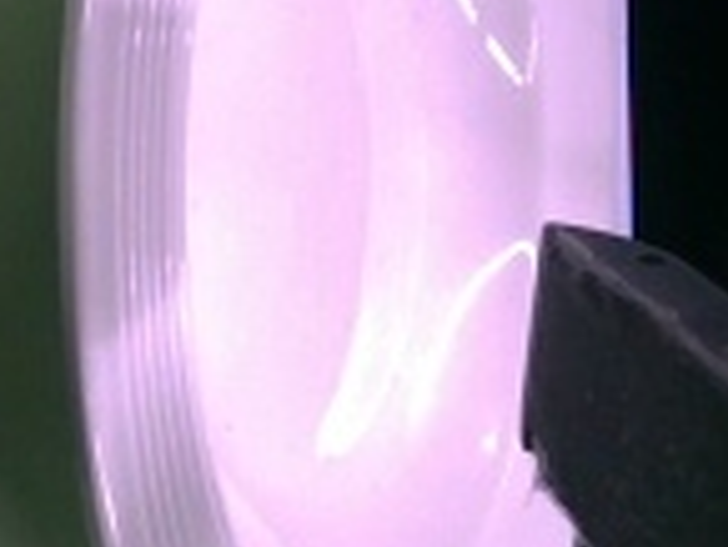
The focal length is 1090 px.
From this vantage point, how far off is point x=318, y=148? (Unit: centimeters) 18.9
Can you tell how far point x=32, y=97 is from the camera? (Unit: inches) 5.3
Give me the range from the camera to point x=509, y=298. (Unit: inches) 9.4
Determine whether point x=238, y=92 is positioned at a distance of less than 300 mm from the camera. yep
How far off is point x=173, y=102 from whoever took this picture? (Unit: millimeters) 107
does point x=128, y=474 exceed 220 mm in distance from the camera nope
